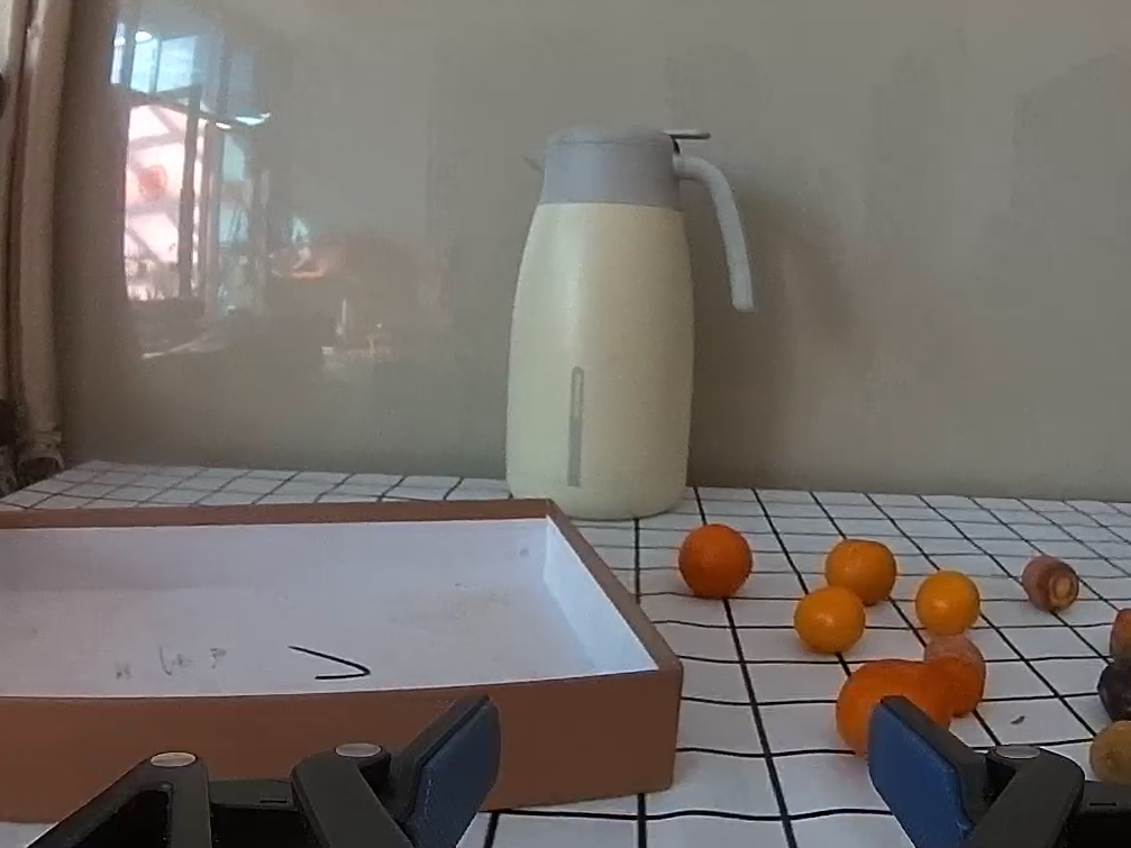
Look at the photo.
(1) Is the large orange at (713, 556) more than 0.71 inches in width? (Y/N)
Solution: Y.
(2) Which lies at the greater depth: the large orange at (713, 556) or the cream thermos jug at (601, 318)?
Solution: The cream thermos jug.
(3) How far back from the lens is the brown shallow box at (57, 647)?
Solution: 12.4 inches.
